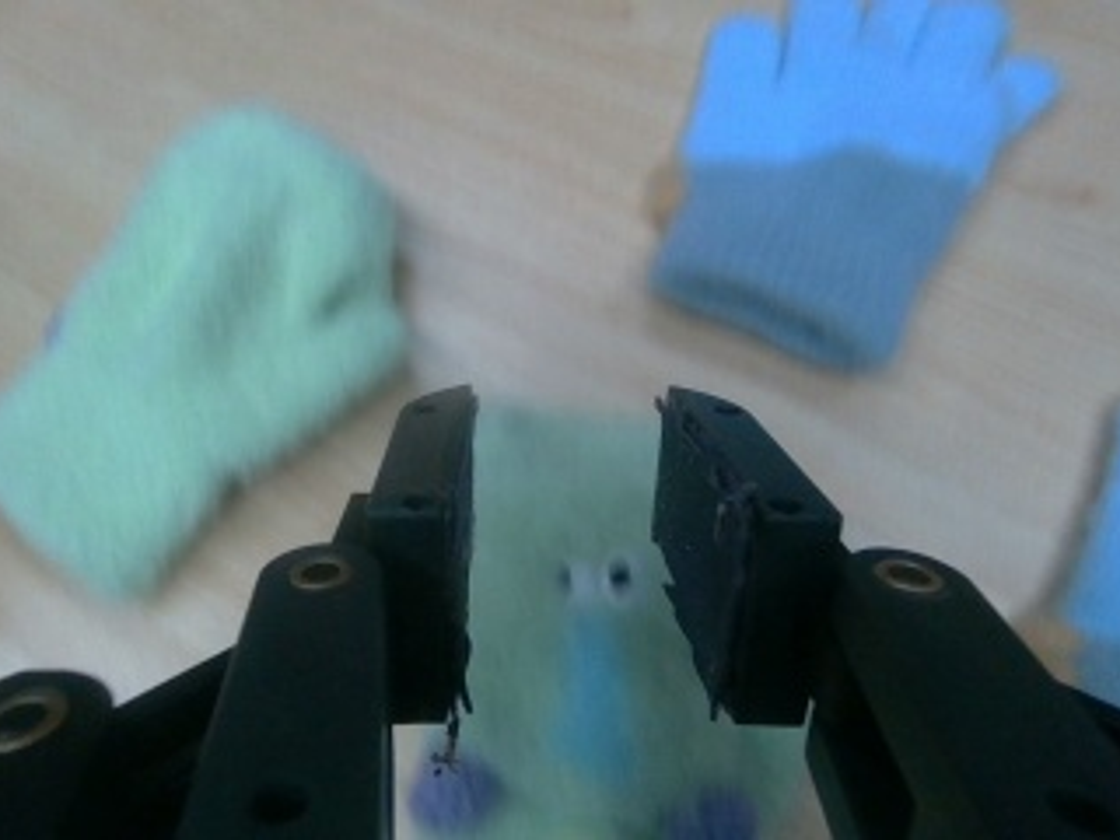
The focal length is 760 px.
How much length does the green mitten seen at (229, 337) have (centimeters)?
Roughly 10.8 centimeters at its longest.

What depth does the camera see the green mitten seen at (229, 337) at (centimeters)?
It's about 17.0 centimeters away.

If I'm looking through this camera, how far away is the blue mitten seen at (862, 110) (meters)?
Roughly 0.196 meters.

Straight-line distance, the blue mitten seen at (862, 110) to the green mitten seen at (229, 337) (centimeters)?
The distance is about 16.9 centimeters.

